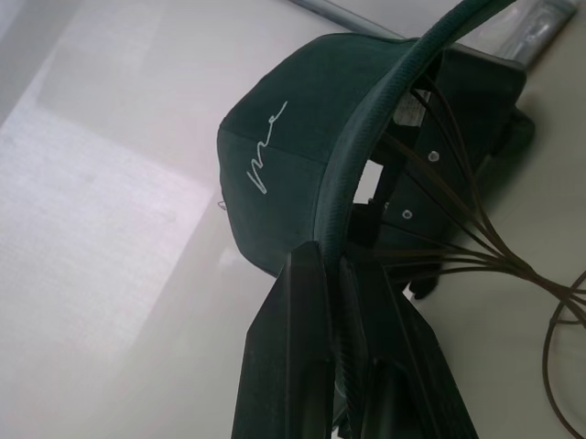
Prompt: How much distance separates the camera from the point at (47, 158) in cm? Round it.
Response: Roughly 72 cm.

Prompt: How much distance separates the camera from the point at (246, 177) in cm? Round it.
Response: Roughly 17 cm.

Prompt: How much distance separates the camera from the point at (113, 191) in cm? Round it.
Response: Roughly 73 cm.

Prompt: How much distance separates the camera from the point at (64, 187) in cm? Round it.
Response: Roughly 72 cm.

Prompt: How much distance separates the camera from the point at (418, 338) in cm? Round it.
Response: Roughly 7 cm.

